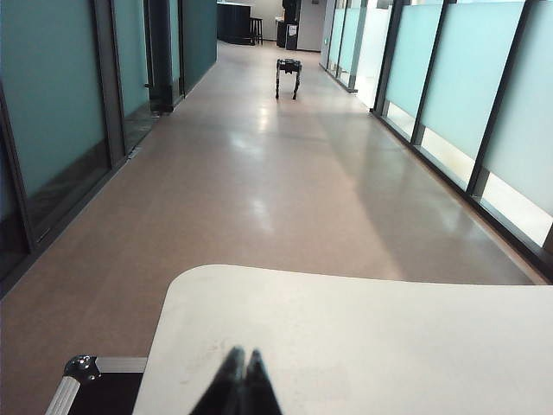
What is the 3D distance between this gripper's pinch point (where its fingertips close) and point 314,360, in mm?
246

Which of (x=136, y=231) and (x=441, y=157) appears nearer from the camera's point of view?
(x=136, y=231)

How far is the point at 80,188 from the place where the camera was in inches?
81.59

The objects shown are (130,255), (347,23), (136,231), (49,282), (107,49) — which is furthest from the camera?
(347,23)

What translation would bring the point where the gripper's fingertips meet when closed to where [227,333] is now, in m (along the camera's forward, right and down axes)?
(0.246, -0.040, 0.070)

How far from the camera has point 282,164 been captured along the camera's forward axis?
2.915 m

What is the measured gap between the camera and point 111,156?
243.1 centimetres

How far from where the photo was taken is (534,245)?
2.004 metres

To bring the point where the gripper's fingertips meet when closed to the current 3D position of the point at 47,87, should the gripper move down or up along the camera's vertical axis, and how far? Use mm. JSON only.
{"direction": "up", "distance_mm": 547}

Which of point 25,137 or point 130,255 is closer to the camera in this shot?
point 25,137

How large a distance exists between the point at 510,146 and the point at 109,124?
2.291 metres

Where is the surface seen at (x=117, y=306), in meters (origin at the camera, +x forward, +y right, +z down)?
(1.448, -0.609, 0.359)

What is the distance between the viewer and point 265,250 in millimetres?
1857

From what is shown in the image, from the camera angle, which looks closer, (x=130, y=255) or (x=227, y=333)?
(x=227, y=333)

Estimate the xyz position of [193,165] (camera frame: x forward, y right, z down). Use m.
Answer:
(2.756, -0.631, -0.303)

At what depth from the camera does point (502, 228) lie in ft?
7.166

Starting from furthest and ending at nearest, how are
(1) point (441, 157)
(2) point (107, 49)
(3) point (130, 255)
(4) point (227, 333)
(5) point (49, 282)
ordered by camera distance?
(1) point (441, 157) > (2) point (107, 49) > (3) point (130, 255) > (5) point (49, 282) > (4) point (227, 333)

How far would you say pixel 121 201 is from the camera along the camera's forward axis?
219.5 cm

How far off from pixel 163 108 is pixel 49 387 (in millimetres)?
3191

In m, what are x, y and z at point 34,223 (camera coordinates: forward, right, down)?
(1.666, -1.054, 0.063)

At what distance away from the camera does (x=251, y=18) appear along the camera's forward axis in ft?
24.317

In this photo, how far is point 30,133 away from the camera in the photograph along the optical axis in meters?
1.575

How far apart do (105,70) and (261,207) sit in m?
1.167

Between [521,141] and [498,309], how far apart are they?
2.015 metres

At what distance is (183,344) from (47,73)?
1744mm

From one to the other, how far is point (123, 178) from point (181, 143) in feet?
2.614

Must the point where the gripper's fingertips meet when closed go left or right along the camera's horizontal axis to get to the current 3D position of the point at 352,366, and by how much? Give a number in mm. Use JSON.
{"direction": "right", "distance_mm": 65}
